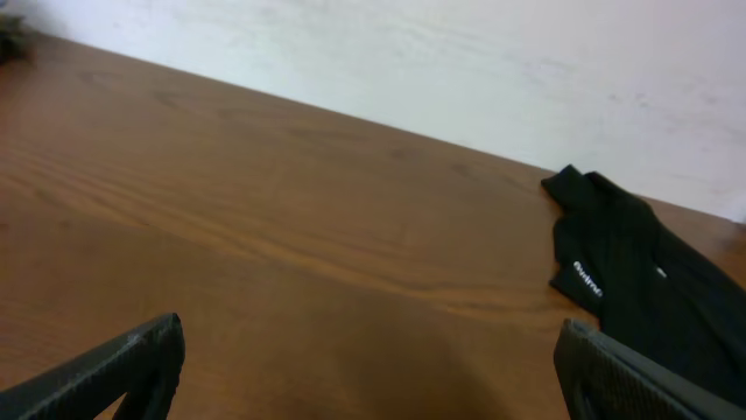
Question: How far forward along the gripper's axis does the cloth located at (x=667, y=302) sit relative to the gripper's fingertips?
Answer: 228 millimeters.

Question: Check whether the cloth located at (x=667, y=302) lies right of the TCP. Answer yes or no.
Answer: Yes.

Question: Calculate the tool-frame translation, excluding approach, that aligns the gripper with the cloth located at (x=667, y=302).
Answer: Right 292 millimeters, down 167 millimeters.

